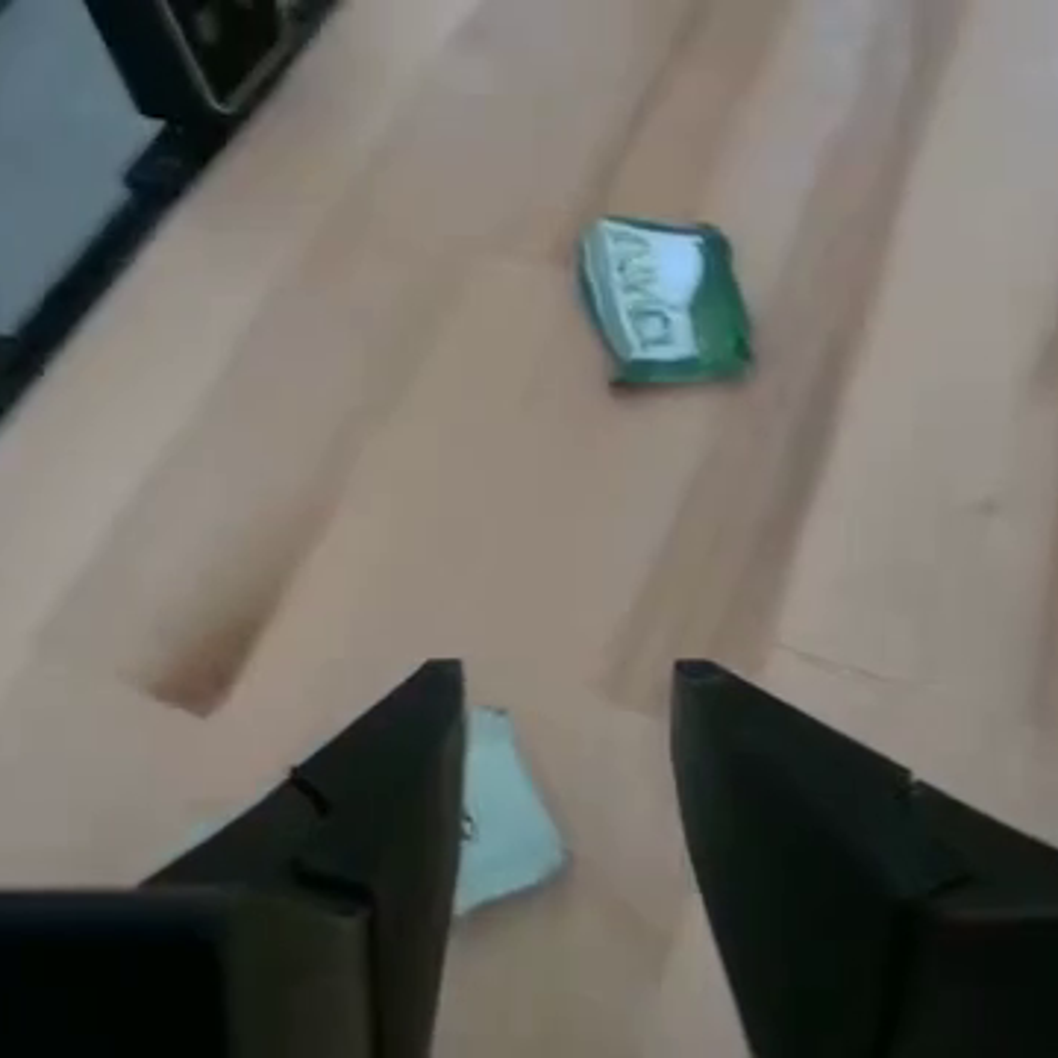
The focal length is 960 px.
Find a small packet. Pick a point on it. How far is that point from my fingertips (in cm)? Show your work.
Where the fingertips would meet: pixel (559, 701), depth ≈ 10.9 cm
Small packet: pixel (659, 289), depth ≈ 21.5 cm
Forward = object depth - fingertip depth = 21.5 - 10.9 = 10.6 cm
Right of the fingertips ≈ 3.3 cm
Down from the fingertips ≈ -7.5 cm
Straight-line distance = √(forward² + right² + down²) = √(10.6² + 3.3² + (-7.5)²) = 13.4 cm
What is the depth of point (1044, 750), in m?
0.159
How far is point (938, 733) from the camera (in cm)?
16.3
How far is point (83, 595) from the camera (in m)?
0.203
